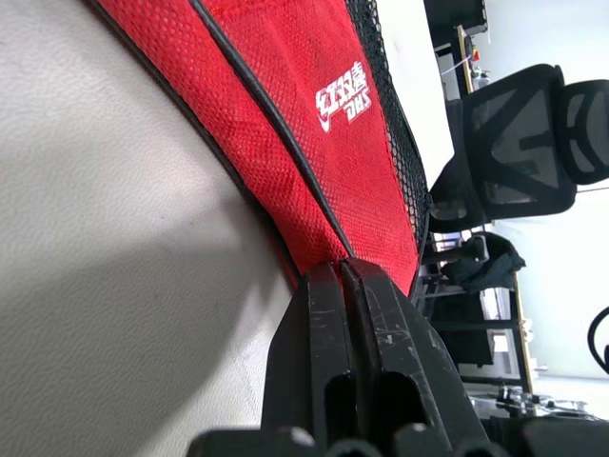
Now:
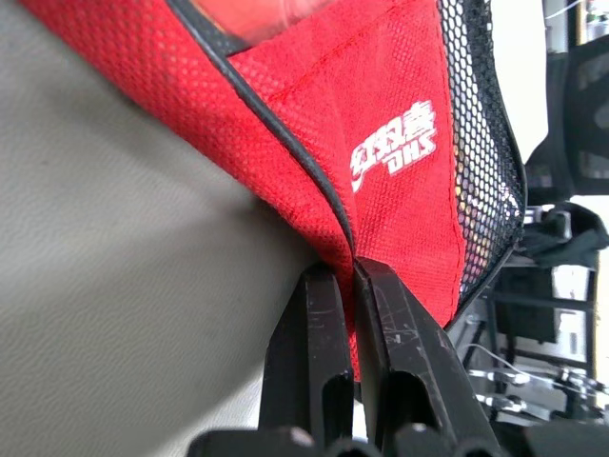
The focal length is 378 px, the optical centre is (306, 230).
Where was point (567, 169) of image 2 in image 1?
[477, 199]
